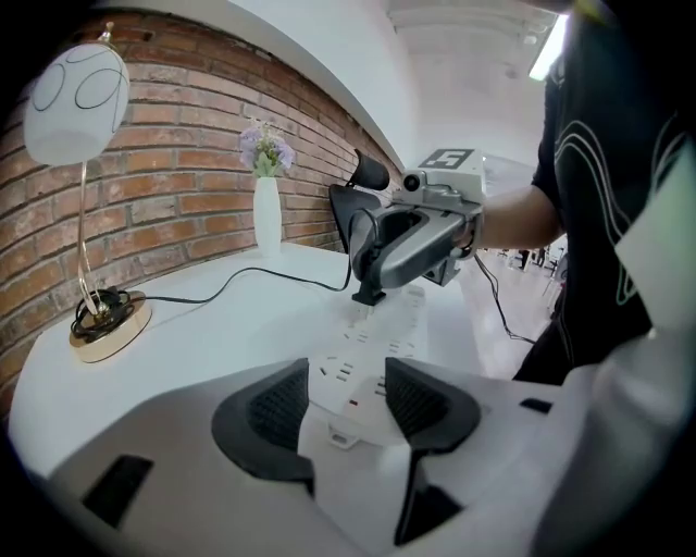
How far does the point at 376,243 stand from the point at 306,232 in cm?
66.7

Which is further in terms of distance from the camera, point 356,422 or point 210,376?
point 210,376

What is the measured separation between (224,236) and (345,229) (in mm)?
494

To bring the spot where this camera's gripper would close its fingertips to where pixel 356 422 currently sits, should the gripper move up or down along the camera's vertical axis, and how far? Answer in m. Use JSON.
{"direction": "down", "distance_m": 0.038}

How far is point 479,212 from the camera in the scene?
121 mm

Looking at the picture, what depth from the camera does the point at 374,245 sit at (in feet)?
0.41

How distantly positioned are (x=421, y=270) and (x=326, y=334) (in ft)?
0.41

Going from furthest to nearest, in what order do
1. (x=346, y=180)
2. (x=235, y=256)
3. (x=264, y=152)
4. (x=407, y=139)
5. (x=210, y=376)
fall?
(x=407, y=139) → (x=346, y=180) → (x=235, y=256) → (x=264, y=152) → (x=210, y=376)

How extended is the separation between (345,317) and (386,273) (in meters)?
0.13

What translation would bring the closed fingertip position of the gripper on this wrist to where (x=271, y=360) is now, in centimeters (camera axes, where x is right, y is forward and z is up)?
(-8.4, 3.4, -2.8)

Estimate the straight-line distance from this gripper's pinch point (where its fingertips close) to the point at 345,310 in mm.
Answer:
123

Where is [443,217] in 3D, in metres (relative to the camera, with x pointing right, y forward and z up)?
(0.088, 0.135, 0.057)

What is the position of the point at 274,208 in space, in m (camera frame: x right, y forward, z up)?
(-0.193, 0.391, 0.184)

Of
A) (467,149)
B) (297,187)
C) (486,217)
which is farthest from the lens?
(297,187)

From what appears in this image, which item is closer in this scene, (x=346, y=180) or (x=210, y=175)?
(x=210, y=175)

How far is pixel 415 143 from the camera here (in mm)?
1941

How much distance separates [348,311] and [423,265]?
136 mm

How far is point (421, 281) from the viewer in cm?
35.0

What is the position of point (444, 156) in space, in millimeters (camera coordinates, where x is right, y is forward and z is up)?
(110, 147, 141)

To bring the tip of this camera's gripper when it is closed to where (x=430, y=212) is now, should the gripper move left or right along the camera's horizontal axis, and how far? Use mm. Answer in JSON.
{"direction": "right", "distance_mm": 71}

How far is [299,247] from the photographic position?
0.55 meters

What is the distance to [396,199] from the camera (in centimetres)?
17.9

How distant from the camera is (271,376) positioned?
66 mm

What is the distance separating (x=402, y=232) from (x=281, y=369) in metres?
0.17

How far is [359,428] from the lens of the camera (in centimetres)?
8.1

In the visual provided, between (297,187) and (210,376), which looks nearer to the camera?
(210,376)

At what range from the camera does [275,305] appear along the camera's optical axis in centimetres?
23.1
